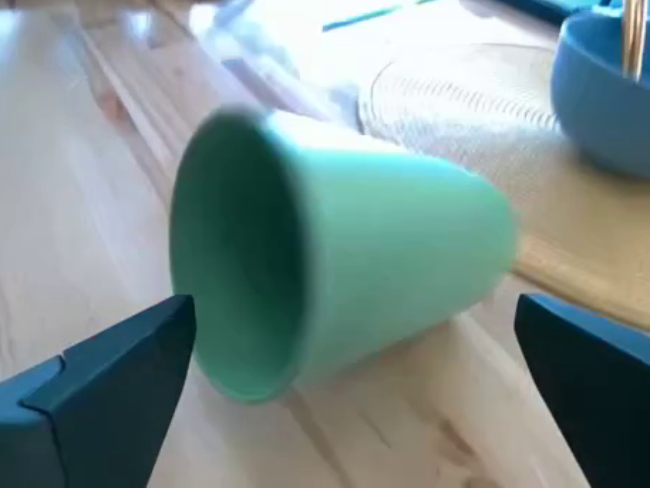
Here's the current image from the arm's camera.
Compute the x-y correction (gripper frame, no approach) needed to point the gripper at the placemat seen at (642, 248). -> The gripper should go 17.4 centimeters to the right and 4.4 centimeters down.
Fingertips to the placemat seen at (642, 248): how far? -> My estimate: 23.2 centimeters.
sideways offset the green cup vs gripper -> 0.4 centimeters to the left.
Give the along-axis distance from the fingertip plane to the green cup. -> 0.7 centimeters ahead.
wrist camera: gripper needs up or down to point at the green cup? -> In the picture, up.
